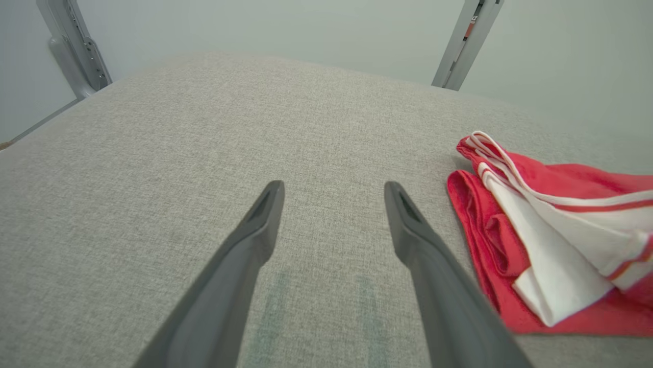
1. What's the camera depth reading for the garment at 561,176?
195 mm
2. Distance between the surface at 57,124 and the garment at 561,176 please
449 mm
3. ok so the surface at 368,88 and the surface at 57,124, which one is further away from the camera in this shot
the surface at 368,88
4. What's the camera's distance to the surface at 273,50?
641 mm
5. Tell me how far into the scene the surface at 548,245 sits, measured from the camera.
146 mm
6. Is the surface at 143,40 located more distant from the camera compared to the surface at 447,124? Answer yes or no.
yes
